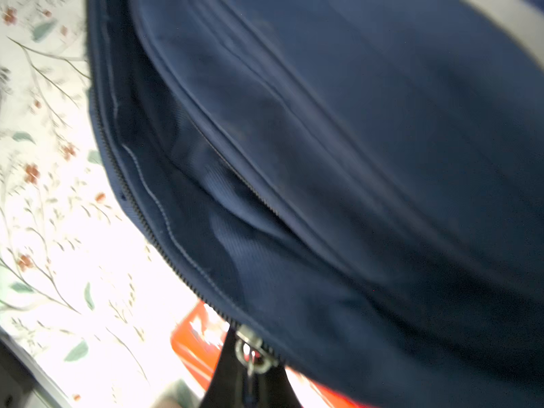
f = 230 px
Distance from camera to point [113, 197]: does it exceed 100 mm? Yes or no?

yes

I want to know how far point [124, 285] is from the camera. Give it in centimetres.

18.0 cm

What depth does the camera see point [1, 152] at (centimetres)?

20.3 cm

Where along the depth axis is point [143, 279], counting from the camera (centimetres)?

17.9 cm

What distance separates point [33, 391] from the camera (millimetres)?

185 mm

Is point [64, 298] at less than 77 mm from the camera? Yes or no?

no

